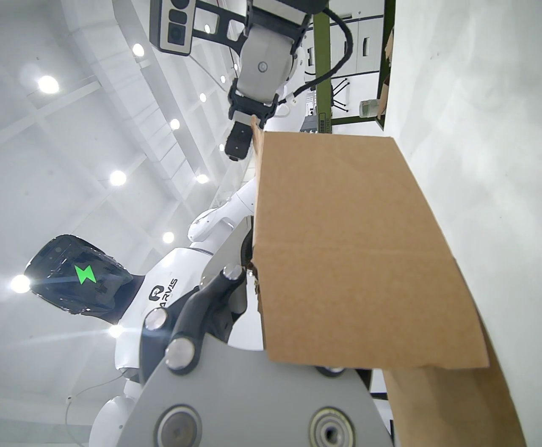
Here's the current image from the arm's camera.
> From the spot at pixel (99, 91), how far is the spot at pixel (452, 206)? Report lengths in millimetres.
Close to 5170 millimetres.
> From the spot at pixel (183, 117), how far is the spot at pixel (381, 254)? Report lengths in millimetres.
Close to 5250 millimetres.
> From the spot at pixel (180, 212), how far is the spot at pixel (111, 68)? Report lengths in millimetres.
Close to 3060 millimetres.
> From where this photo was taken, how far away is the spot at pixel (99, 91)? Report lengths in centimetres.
I'd estimate 349.6 centimetres.
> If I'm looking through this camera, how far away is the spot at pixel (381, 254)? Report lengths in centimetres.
6.6 centimetres or so.
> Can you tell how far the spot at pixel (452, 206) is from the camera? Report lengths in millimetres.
Around 278 millimetres.
